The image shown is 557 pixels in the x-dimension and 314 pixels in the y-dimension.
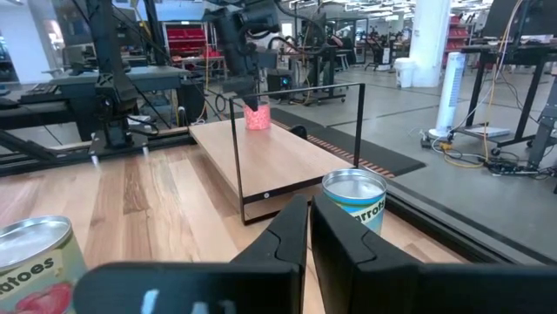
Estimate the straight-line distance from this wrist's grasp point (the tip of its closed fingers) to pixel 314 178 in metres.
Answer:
0.33

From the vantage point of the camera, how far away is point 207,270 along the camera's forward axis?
0.03 meters

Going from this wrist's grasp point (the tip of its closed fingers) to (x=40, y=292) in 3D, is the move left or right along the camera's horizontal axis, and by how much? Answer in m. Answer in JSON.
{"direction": "left", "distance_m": 0.201}

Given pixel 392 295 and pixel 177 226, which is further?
pixel 177 226

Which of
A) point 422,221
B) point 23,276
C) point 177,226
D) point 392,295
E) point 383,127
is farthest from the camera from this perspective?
point 383,127

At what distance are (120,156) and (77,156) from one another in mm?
87

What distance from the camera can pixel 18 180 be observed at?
0.56 metres

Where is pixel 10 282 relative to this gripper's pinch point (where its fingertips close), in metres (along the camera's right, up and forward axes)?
(-0.209, -0.072, 0.096)

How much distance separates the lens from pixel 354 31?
4774 millimetres

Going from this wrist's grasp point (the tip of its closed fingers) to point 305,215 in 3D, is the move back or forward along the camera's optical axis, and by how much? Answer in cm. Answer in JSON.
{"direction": "back", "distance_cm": 2.7}

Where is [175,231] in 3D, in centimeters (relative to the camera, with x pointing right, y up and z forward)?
(-14.9, -10.3, 39.5)

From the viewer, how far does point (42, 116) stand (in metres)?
0.93

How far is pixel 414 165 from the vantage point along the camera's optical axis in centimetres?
262.0

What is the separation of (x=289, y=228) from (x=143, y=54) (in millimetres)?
1714

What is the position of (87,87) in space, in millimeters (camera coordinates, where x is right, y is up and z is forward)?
(-672, 245, 965)

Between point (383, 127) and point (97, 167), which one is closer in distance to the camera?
point (97, 167)

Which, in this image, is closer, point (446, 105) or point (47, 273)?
point (47, 273)

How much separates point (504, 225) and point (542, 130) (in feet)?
4.20

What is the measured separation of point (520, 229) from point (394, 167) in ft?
3.35

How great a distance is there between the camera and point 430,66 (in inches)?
178.11

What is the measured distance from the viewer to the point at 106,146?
0.67m

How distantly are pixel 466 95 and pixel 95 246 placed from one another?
15.723 feet

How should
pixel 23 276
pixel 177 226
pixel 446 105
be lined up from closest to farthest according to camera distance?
pixel 23 276
pixel 177 226
pixel 446 105

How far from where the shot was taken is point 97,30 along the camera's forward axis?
0.57 meters

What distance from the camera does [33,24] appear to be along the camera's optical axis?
3.83m

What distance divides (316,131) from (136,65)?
233.6 centimetres

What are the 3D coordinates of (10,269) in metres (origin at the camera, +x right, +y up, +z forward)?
(-0.197, -0.080, 0.203)
